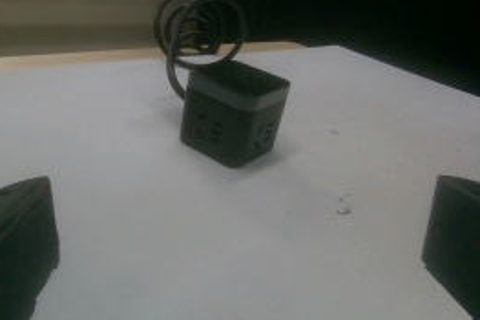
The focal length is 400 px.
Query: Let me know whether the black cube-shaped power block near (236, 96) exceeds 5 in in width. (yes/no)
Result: no
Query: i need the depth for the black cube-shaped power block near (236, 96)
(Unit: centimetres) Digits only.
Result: 26.1
